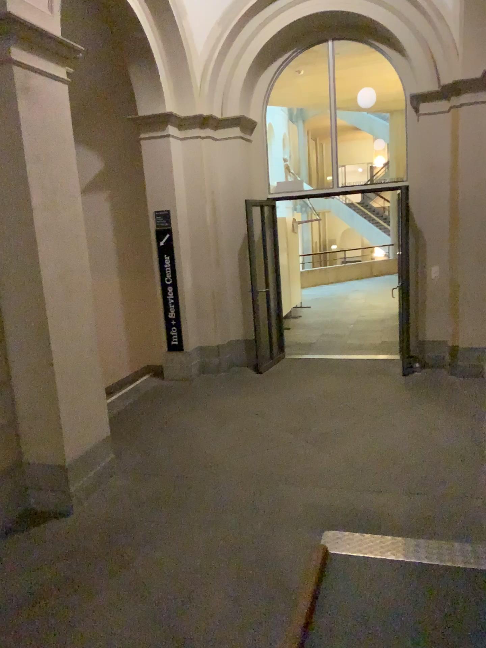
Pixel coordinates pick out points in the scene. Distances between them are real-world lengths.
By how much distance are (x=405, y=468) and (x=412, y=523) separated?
0.74 m

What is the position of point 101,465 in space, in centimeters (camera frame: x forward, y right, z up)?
(414, -110, -111)

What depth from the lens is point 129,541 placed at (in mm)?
3236

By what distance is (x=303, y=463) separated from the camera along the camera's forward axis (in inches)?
163

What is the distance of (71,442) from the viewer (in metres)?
3.69

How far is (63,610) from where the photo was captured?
107 inches

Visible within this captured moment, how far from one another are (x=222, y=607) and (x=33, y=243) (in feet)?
7.91

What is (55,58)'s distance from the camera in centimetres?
353

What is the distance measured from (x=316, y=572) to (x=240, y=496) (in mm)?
1188

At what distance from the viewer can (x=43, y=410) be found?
3.64 meters

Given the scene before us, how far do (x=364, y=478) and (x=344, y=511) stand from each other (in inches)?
18.7

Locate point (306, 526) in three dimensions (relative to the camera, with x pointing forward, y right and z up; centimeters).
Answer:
(328, 38, -125)

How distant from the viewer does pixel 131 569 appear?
9.76 ft

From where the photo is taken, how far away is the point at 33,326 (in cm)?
352

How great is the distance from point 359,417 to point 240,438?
113 centimetres

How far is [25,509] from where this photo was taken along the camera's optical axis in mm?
3598

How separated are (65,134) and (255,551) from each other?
2898 millimetres

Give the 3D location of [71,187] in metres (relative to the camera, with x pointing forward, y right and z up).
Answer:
(3.63, -1.17, 0.91)
